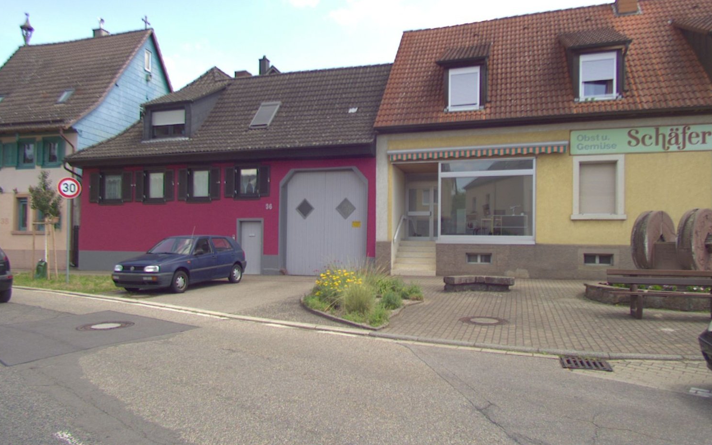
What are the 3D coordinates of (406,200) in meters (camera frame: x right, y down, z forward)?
(1.87, -0.79, 17.98)

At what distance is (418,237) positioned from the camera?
1772cm

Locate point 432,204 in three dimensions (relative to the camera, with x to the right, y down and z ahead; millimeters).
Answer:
(2806, -637, 17684)

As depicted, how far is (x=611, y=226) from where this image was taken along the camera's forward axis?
13.9m

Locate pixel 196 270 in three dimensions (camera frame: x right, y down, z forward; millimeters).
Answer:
(-4142, 1216, 12362)

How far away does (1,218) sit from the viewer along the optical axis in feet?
69.6

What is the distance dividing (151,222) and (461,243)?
39.3 ft

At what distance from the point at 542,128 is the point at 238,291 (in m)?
9.97

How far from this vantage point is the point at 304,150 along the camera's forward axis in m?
16.2

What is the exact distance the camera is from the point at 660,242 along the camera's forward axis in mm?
10147

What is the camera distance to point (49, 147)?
21.3 meters

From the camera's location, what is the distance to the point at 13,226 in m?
21.0

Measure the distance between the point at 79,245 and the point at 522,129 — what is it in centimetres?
1769

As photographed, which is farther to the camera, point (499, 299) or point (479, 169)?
point (479, 169)

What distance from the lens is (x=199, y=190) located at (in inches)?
722

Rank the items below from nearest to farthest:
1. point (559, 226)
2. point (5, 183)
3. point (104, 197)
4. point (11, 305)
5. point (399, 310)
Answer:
point (399, 310)
point (11, 305)
point (559, 226)
point (104, 197)
point (5, 183)

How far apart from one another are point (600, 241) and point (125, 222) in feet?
56.2

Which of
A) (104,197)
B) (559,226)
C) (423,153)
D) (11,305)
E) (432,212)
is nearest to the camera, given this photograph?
(11,305)

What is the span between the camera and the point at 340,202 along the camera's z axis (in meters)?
16.7

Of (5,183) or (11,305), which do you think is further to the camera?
(5,183)

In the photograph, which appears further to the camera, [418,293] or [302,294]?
[302,294]

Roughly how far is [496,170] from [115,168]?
14.7 meters

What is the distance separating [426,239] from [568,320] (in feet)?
32.7
